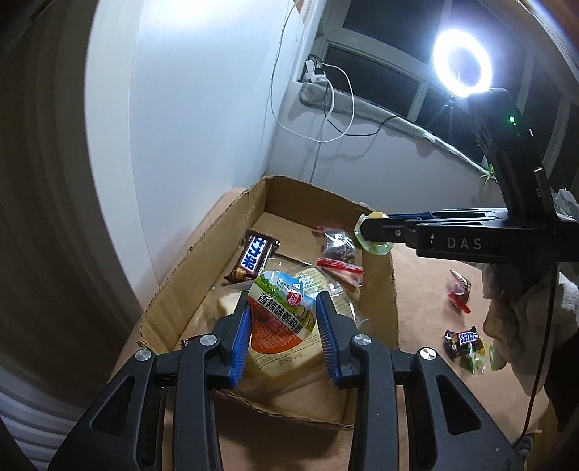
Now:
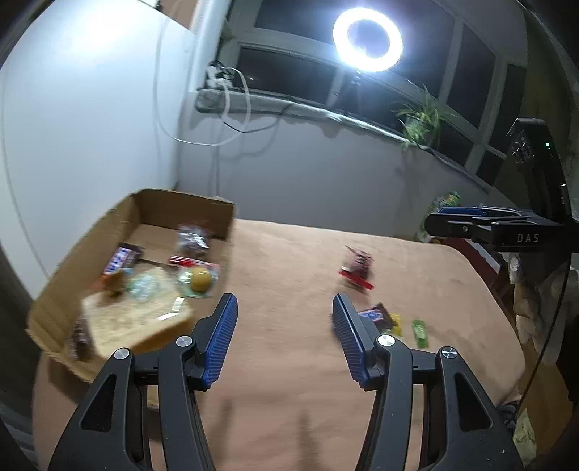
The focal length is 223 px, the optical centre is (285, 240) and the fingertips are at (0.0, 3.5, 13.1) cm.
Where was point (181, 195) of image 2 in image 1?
[320, 191]
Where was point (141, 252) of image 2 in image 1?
[277, 246]
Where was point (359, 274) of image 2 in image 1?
[463, 298]
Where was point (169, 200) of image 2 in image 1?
[305, 193]
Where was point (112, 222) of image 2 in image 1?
[245, 205]
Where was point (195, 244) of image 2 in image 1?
[347, 248]
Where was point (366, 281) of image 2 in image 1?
[466, 305]
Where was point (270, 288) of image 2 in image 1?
[400, 302]
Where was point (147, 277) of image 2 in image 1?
[307, 280]
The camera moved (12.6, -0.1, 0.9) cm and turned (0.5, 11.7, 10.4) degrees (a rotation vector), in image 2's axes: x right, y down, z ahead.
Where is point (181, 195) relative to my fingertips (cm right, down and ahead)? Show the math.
Same point in image 1: (320, 191)
Lens distortion: too large to triangulate
Estimated depth ≈ 28.5 cm
Right of the camera ≈ -14.7 cm
Down from the camera ≈ -6.3 cm
Offset = (right, down, depth) - fingertips = (-14.7, -6.3, 28.5) - (0.0, 3.5, 13.1) = (-14.7, -9.8, 15.4) cm
Between the fingers? no
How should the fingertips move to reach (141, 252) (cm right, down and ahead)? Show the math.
Same point in image 1: (277, 246)
Lens distortion: too large to triangulate
Estimated depth ≈ 24.6 cm
Right of the camera ≈ -18.7 cm
Down from the camera ≈ 1.5 cm
Offset = (right, down, depth) - fingertips = (-18.7, 1.5, 24.6) - (0.0, 3.5, 13.1) = (-18.7, -2.0, 11.5) cm
Between the fingers? no
